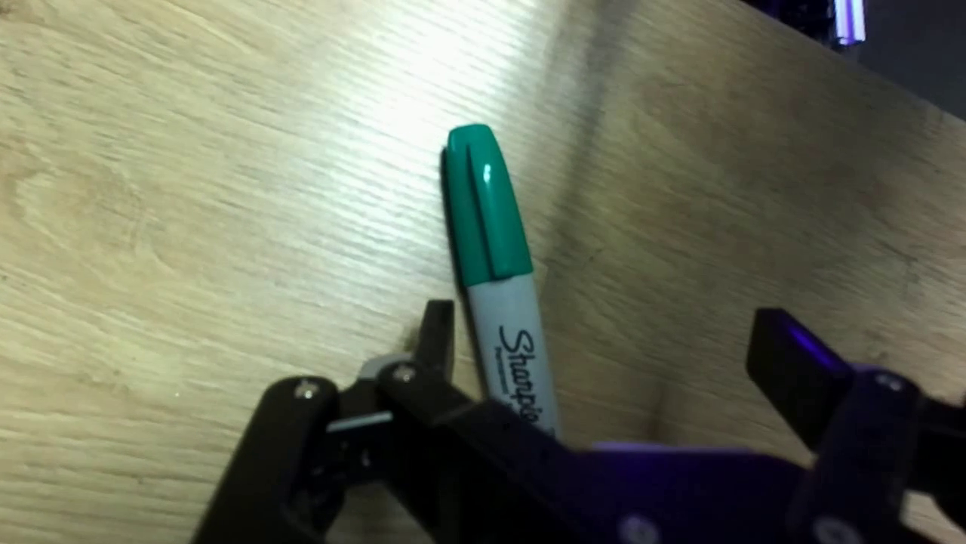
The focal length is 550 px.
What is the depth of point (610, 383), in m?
0.203
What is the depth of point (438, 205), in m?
0.195
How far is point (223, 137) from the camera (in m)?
0.181
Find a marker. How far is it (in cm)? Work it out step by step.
Location: (481, 201)
Endpoints: (466, 289), (532, 276)
Size in the image = √((532 − 466)² + (289 − 276)²) = 67 px
Real size ≈ 2.3 cm
Depth = focal length × real size / size in the image = 550 × 2.3 / 67 = 18.9 cm
